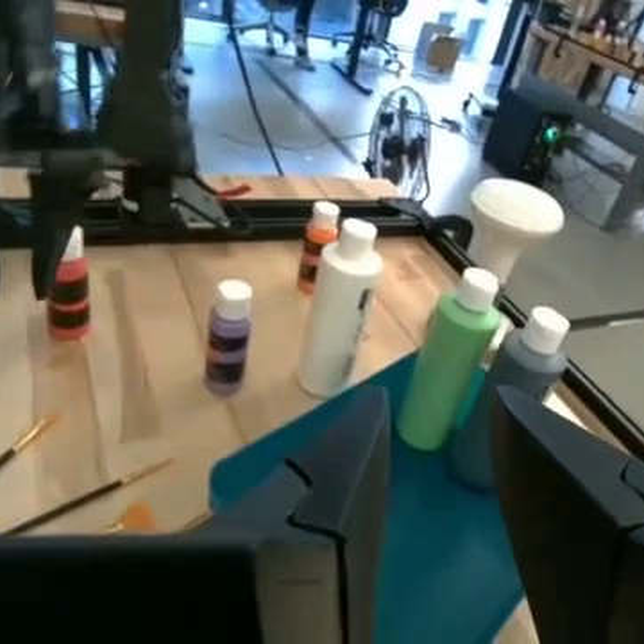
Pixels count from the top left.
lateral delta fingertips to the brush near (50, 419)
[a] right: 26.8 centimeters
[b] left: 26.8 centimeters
b
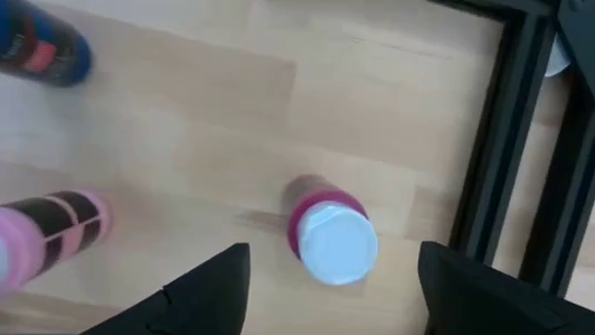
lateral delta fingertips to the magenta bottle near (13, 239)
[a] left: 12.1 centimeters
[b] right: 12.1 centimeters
a
